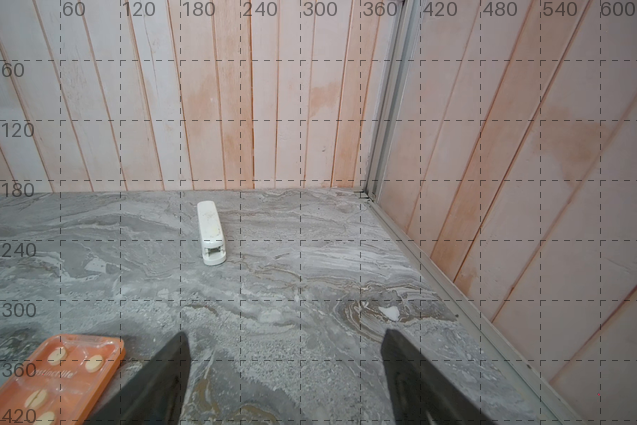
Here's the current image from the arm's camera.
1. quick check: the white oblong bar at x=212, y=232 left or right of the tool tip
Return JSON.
{"result": "left"}
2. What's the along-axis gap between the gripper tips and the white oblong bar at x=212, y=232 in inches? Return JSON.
{"result_in": 8.2}
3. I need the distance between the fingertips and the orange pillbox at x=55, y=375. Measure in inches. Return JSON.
{"result_in": 8.3}
